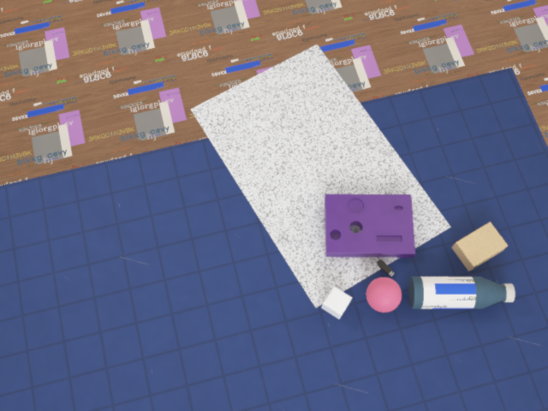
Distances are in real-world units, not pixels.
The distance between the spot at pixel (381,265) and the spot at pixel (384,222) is 73 millimeters.
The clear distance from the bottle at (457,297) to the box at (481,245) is 17 millimeters.
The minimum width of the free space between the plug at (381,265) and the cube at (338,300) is 79 millimeters.
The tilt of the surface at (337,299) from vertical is 90 deg.
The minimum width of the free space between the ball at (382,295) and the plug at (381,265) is 19 millimeters.
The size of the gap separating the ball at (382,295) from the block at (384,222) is 44 millimeters.
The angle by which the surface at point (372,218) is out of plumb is 90 deg.
